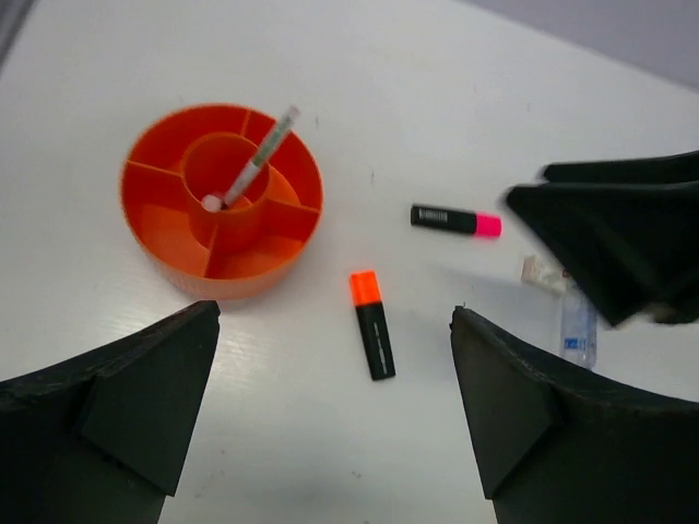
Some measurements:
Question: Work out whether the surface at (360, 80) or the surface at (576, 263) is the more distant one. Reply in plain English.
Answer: Between the surface at (576, 263) and the surface at (360, 80), the one that lies farther from the camera is the surface at (360, 80).

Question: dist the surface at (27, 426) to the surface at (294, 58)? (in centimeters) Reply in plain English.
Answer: Between the surface at (27, 426) and the surface at (294, 58), the distance is 49.9 cm.

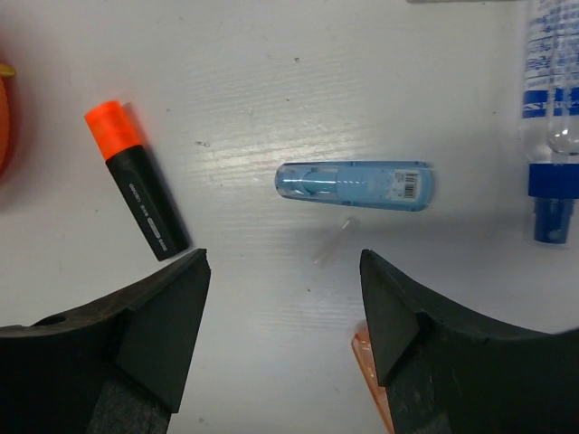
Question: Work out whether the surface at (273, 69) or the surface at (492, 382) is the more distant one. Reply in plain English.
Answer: Between the surface at (492, 382) and the surface at (273, 69), the one that lies farther from the camera is the surface at (273, 69).

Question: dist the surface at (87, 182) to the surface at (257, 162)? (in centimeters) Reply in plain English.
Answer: Between the surface at (87, 182) and the surface at (257, 162), the distance is 12.7 cm.

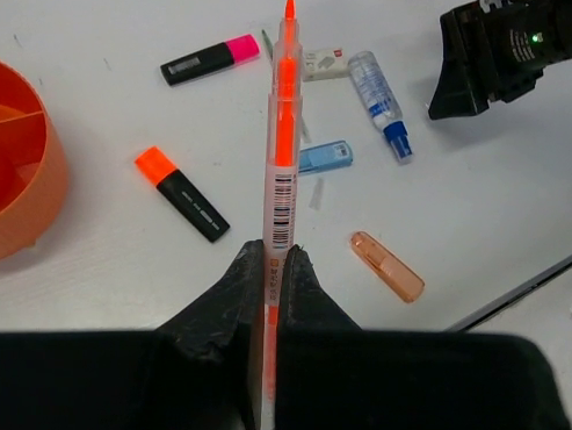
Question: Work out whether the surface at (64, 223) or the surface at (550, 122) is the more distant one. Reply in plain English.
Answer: Between the surface at (550, 122) and the surface at (64, 223), the one that lies farther from the camera is the surface at (550, 122).

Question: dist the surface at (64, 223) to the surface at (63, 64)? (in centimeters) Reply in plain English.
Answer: Between the surface at (64, 223) and the surface at (63, 64), the distance is 16.5 cm.

